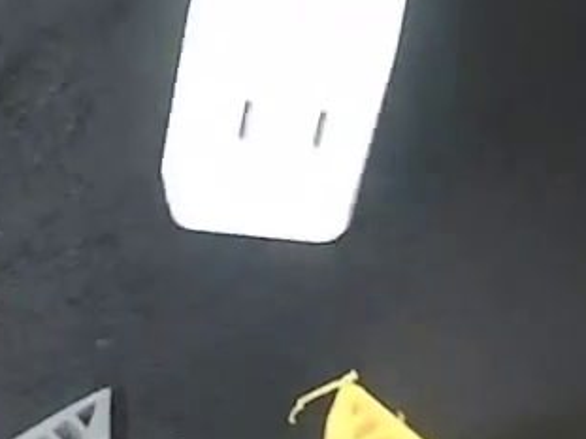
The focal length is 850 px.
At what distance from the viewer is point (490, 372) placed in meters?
0.199

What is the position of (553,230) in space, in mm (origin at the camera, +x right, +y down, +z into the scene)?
(51, 3, 182)

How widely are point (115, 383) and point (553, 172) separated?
96 mm

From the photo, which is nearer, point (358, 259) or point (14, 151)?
point (14, 151)

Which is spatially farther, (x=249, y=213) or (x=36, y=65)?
(x=249, y=213)

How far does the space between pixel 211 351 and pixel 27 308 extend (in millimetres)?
40

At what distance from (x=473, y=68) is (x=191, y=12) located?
51 mm

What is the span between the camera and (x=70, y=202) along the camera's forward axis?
0.503 feet

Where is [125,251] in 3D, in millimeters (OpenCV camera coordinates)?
(-32, 6, 161)

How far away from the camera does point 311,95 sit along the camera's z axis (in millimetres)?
154

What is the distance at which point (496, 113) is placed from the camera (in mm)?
165

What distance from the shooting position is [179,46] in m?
0.144

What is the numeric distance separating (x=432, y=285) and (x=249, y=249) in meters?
0.040

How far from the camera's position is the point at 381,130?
161mm

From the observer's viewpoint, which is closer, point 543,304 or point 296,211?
point 296,211

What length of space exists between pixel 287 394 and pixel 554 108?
7.9cm

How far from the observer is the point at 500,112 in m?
0.165

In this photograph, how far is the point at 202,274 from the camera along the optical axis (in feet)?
0.550

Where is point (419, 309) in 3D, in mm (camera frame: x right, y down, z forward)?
(26, 19, 185)

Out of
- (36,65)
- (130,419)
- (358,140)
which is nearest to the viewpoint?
(36,65)

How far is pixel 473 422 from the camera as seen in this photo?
8.15 inches

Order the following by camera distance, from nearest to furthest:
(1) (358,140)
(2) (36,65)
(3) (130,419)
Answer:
1. (2) (36,65)
2. (1) (358,140)
3. (3) (130,419)

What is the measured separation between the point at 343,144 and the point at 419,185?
0.059ft
